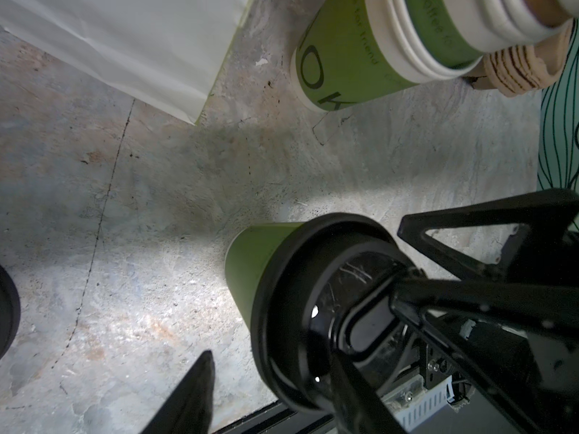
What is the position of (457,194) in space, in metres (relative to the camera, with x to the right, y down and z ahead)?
(0.233, -0.028, 0.358)

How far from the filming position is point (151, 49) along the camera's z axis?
0.325ft

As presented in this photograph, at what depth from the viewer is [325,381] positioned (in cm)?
9.7

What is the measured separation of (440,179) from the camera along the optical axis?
336 millimetres

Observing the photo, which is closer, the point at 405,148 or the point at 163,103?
the point at 163,103

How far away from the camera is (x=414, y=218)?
0.524ft

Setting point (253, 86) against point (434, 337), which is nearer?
point (434, 337)

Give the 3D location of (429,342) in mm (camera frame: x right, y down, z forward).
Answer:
(60, 51, 109)

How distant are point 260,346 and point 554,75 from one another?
16.33 inches

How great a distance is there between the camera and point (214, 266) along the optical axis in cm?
19.8

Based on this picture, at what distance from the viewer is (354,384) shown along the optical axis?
7.6 cm

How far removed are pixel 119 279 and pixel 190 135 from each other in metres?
0.11

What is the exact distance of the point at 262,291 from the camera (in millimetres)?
99

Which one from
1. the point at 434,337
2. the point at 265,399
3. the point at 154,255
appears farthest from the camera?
the point at 265,399

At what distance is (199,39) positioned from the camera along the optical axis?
0.288 feet

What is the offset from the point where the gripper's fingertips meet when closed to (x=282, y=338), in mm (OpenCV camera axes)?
(3, -7, 1)

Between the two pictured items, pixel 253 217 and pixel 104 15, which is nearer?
pixel 104 15

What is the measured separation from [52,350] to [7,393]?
0.103ft

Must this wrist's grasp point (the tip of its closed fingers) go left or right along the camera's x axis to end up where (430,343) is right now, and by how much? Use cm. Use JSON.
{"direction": "right", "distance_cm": 6.7}

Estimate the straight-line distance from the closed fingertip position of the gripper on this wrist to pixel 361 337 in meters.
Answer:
0.04

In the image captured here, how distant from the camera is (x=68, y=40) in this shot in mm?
109

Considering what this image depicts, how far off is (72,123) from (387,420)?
212 millimetres

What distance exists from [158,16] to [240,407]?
0.26 meters

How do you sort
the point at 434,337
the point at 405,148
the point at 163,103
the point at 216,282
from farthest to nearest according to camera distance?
the point at 405,148 → the point at 216,282 → the point at 163,103 → the point at 434,337

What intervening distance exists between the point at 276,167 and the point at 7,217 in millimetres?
183

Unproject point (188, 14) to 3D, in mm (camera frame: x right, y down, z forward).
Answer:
(-33, -62, 78)

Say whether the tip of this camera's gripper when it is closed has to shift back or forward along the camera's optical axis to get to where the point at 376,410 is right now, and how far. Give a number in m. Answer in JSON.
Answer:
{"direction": "back", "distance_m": 0.028}
